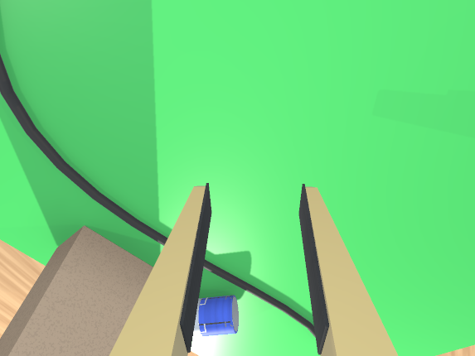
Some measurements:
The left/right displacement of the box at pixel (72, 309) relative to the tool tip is 9.9 cm to the left.
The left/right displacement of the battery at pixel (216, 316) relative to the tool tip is 2.7 cm to the left.
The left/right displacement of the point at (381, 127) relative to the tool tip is 6.6 cm to the right.
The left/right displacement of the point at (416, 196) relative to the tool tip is 9.7 cm to the right.
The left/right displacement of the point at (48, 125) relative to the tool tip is 10.9 cm to the left.
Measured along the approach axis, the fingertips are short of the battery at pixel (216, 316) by 5.2 cm.
